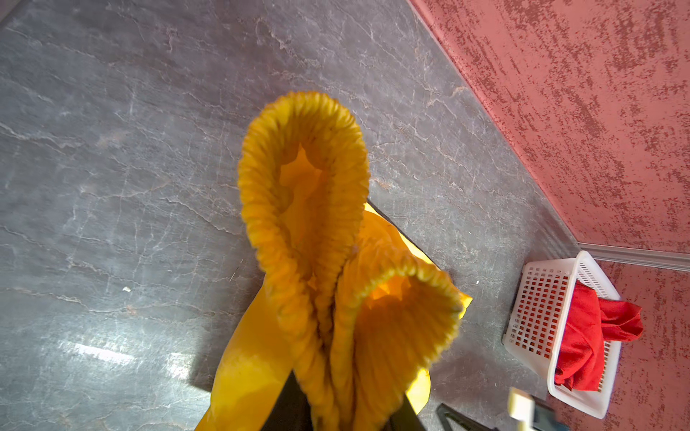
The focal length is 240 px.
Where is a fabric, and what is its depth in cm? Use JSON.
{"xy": [588, 334], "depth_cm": 43.6}
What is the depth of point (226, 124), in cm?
25.6
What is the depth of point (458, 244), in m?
0.45
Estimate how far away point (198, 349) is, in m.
0.25
